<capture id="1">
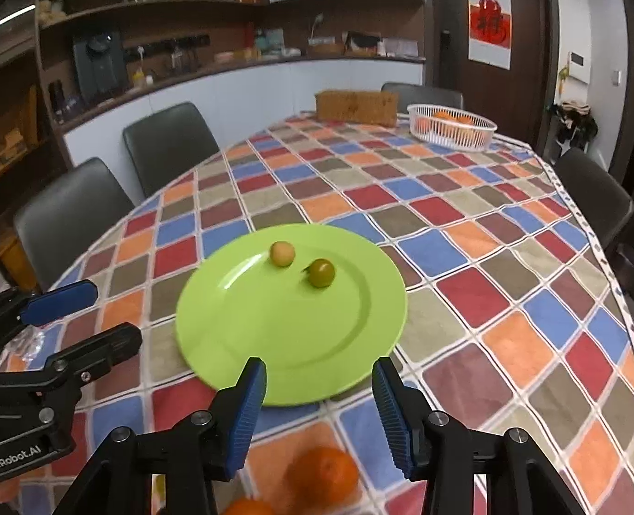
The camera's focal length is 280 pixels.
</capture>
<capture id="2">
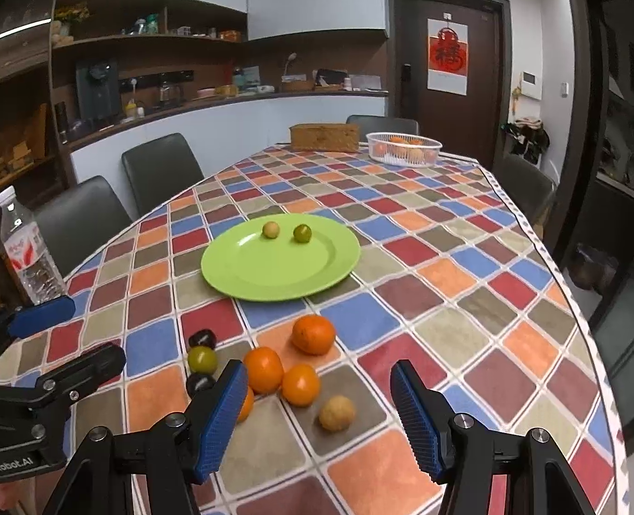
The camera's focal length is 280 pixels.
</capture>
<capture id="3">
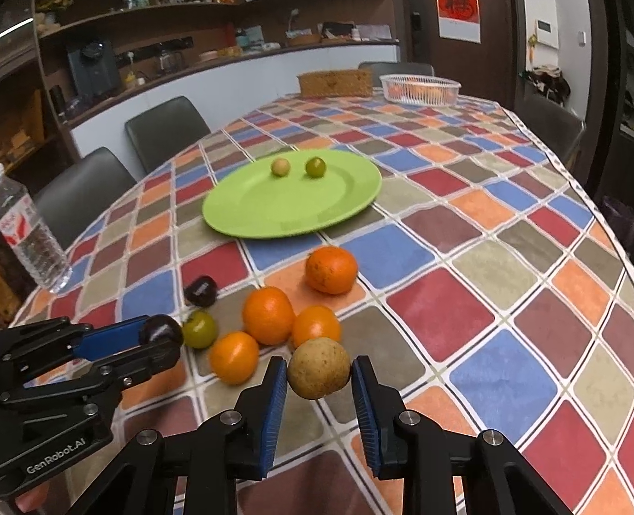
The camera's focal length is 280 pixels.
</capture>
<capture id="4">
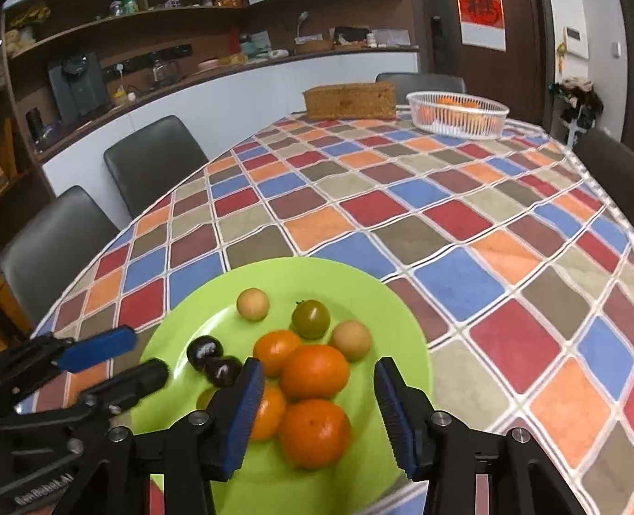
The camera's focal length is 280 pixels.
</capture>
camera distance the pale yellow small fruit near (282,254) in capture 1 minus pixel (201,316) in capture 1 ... 0.050 metres
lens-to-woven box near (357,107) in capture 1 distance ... 0.791 metres
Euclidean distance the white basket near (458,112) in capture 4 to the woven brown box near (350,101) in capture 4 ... 0.304 metres
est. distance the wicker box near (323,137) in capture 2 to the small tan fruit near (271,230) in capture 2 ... 0.695 metres
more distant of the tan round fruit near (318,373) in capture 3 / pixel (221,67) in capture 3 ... pixel (221,67) in capture 3
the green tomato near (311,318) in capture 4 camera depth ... 0.196 metres
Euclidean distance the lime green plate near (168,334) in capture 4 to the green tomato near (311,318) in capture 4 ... 0.127 metres
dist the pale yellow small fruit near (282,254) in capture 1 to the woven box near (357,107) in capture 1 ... 0.692 metres
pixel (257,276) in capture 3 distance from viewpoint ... 0.251 metres
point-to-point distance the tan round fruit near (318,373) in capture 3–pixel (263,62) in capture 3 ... 2.120 metres
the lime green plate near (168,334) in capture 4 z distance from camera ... 0.213 metres
